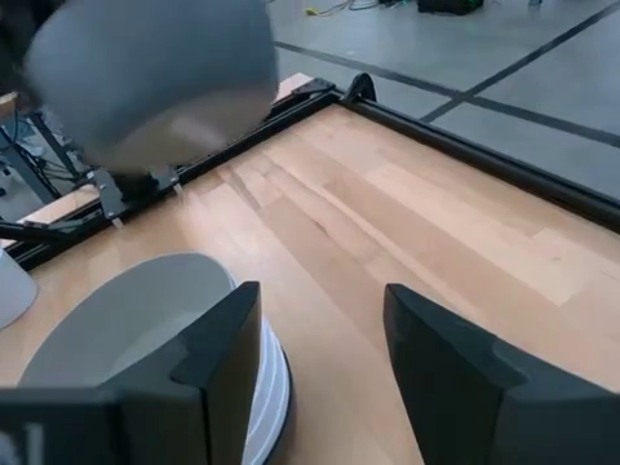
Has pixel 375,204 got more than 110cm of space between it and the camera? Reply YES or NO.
NO
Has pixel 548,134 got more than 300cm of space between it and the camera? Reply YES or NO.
NO
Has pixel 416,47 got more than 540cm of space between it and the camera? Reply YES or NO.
NO
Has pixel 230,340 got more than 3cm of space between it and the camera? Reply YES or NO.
YES
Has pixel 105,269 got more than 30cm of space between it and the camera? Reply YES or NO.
YES
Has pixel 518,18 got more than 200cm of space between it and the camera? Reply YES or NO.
YES
